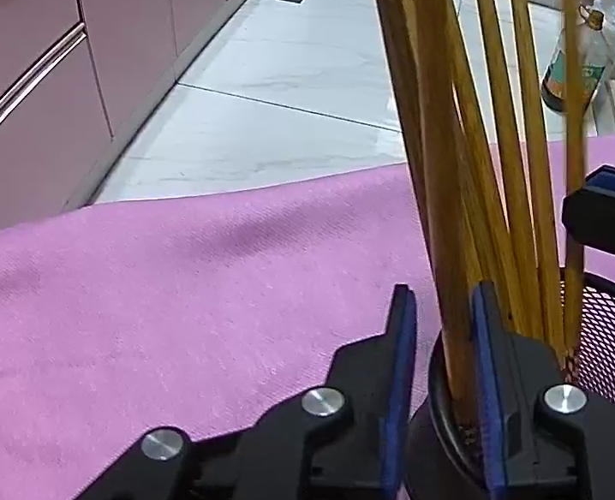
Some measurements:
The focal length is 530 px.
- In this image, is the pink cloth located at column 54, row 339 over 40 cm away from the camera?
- No
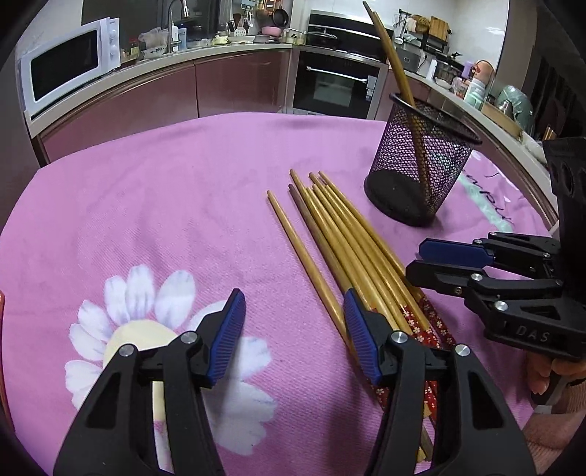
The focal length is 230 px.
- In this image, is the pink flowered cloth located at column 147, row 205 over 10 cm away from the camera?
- Yes
